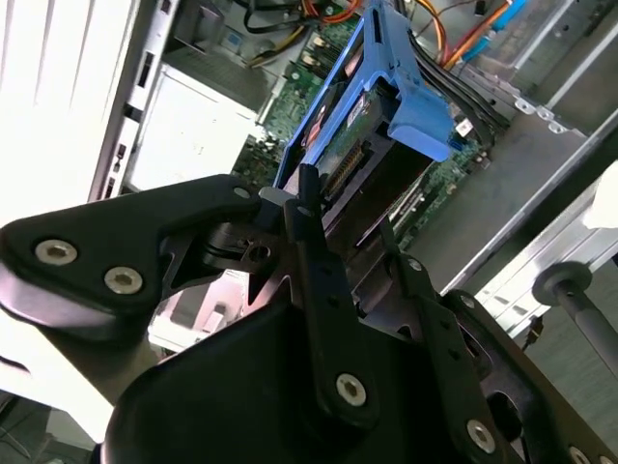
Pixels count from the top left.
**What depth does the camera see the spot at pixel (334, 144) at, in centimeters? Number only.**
14.8

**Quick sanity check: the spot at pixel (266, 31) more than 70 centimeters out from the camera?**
No

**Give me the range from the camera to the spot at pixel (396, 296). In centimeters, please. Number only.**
11.4

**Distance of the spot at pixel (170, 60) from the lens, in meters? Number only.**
0.293

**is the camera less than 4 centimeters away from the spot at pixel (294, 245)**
No

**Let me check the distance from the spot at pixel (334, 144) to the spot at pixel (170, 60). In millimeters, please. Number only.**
210

